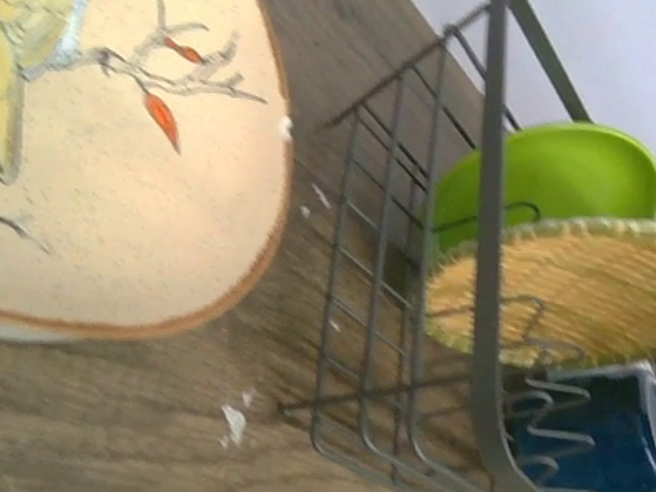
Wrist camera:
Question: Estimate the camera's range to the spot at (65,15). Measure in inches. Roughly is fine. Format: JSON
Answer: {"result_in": 9}

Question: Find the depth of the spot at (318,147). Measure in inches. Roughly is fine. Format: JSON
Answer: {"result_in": 15}

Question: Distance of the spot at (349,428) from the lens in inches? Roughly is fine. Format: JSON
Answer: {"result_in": 13}

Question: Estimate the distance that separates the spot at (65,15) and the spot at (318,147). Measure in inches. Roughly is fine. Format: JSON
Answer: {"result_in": 6}

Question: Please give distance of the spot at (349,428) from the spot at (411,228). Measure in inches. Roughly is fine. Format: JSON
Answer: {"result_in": 6}

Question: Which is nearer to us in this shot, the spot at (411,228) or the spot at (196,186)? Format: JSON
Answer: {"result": "spot at (196,186)"}

